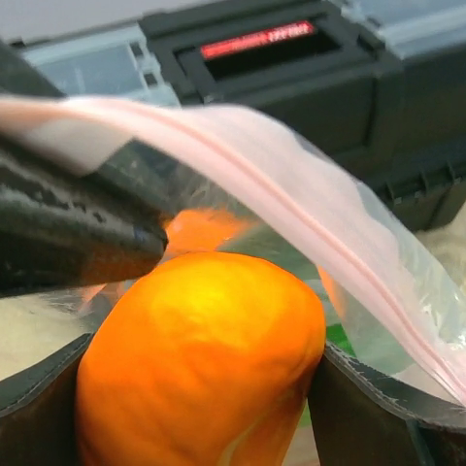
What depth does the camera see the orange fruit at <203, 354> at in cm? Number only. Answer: 8.9
